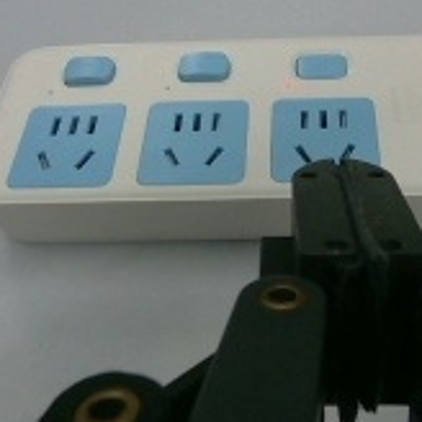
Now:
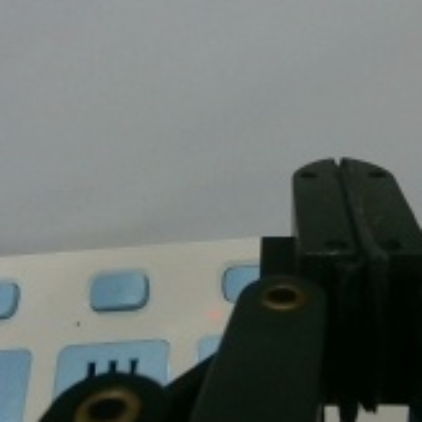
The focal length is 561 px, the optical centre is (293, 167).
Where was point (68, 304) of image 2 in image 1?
[159, 75]
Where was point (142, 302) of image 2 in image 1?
[225, 75]
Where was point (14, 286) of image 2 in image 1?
[111, 61]
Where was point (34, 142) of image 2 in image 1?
out of view
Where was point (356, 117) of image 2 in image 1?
out of view
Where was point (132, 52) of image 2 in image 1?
out of view
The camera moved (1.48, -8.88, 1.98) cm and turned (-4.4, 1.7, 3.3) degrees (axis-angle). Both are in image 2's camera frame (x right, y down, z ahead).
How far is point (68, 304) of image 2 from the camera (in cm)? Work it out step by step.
Same point in image 1: (159, 75)
Lens distortion: small
With the camera's turn undone = (159, 75) rotated by (4.4, -1.7, -3.3) degrees = (133, 38)
Parallax in y = 38 - 304 = -266 px
Pixels from centre = 38 - 167 = -129 px
Depth = (focal length · move down - pixels from centre · move ahead) / parallax = (561 · (-8.88) - (-129) · 1.98) / (-266) = (-4981.68 - (-255.42)) / (-266) = -4726.26 / (-266) = 17.8 cm
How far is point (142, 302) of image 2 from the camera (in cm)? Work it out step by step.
Same point in image 1: (225, 75)
Lens distortion: small
With the camera's turn undone = (225, 75) rotated by (4.4, -1.7, -3.3) degrees = (200, 34)
Parallax in y = 34 - 302 = -268 px
Pixels from centre = 34 - 167 = -133 px
Depth = (focal length · move down - pixels from centre · move ahead) / parallax = (561 · (-8.88) - (-133) · 1.98) / (-268) = (-4981.68 - (-263.34)) / (-268) = -4718.34 / (-268) = 17.6 cm
